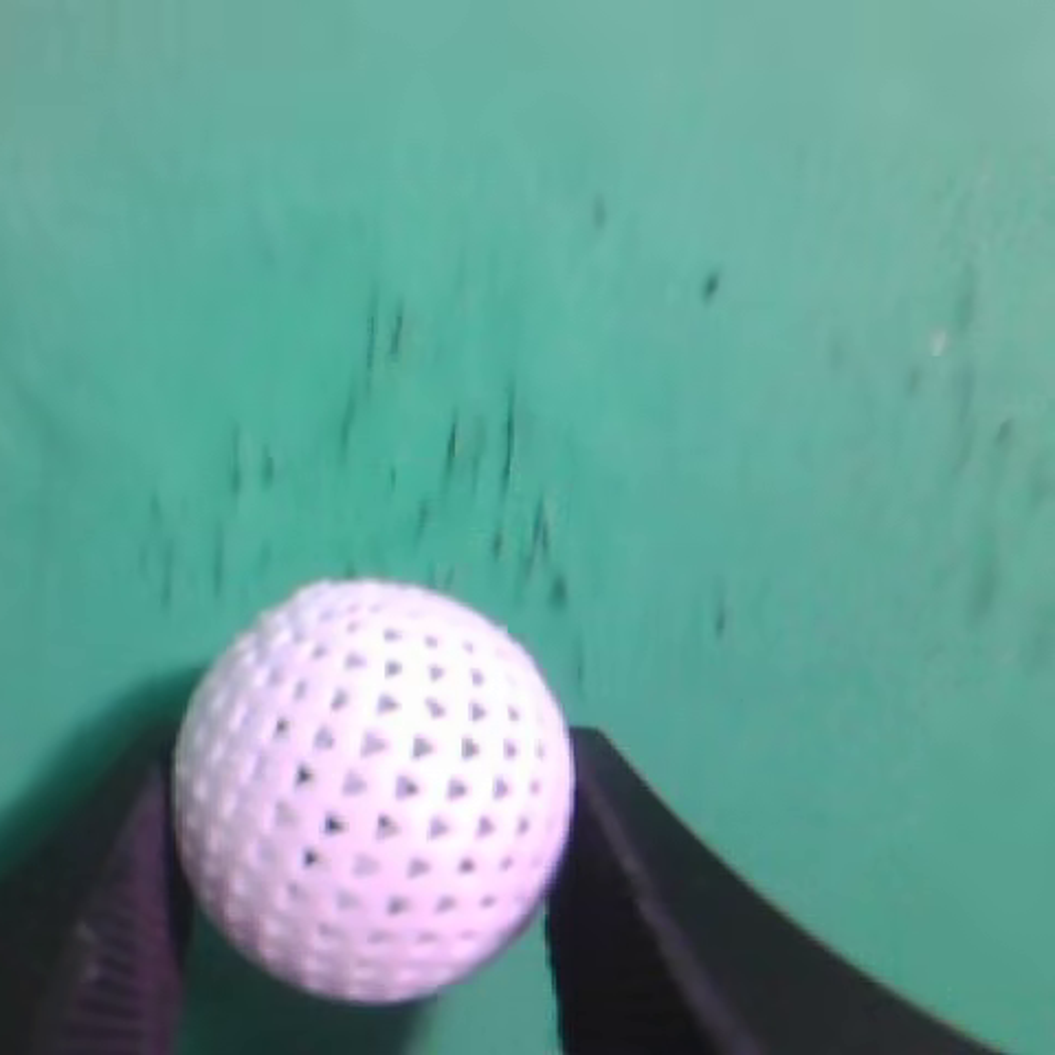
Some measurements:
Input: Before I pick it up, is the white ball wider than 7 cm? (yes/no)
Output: no
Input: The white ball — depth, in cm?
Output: about 9.8 cm
